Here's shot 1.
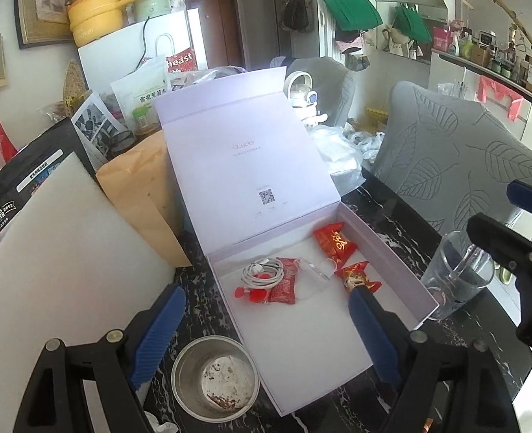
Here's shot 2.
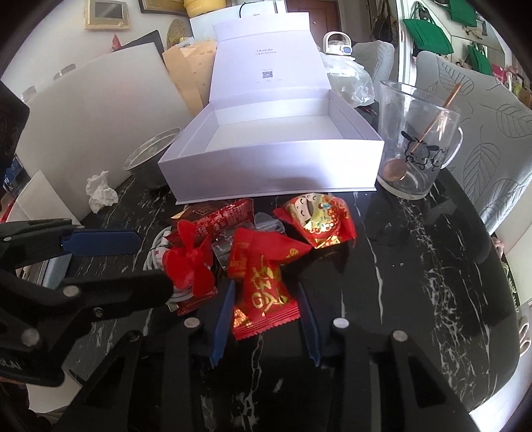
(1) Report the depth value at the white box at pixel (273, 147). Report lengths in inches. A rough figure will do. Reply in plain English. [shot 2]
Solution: It's 6 inches away.
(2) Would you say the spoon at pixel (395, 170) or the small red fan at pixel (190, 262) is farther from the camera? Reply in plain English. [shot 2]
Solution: It's the spoon.
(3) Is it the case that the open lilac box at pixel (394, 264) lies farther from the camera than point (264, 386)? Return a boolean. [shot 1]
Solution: True
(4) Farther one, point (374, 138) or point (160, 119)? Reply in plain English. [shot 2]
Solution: The more distant is point (160, 119).
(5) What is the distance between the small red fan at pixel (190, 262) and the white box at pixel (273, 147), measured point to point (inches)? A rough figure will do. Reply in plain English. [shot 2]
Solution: Close to 5 inches.
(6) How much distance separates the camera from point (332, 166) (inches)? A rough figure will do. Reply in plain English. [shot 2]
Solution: Looks like 7 inches.
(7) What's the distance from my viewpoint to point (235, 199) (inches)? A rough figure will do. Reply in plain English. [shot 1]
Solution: Looks like 13 inches.
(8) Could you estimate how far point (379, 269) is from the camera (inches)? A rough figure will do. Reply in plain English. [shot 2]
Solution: Approximately 5 inches.
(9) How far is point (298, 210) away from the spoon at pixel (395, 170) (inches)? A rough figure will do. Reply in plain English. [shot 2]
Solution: Looks like 4 inches.
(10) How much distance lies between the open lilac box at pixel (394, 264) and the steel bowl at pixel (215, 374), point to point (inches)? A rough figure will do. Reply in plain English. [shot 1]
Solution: Roughly 11 inches in a straight line.
